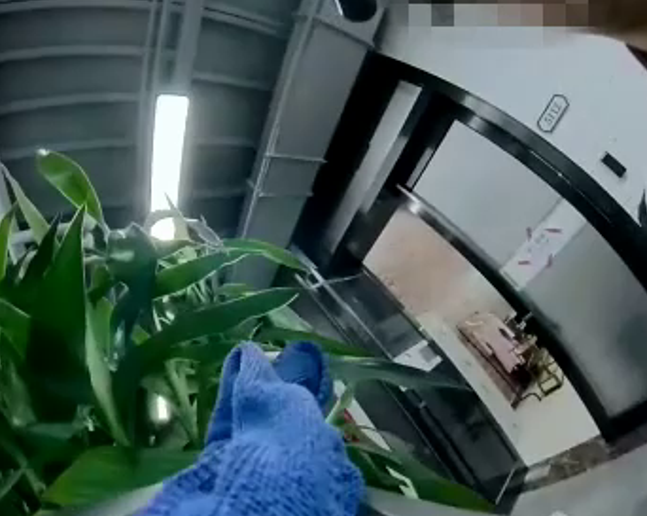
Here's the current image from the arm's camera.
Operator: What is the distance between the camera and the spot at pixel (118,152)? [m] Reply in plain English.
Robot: Roughly 1.67 meters.
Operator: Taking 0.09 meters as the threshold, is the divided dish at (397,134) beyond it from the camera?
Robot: This image doesn't seem to have a divided dish in it.
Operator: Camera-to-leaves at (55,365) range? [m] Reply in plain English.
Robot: Maybe 0.15 meters.
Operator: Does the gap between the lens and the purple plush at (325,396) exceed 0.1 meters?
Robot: There isn't a purple plush in this view.
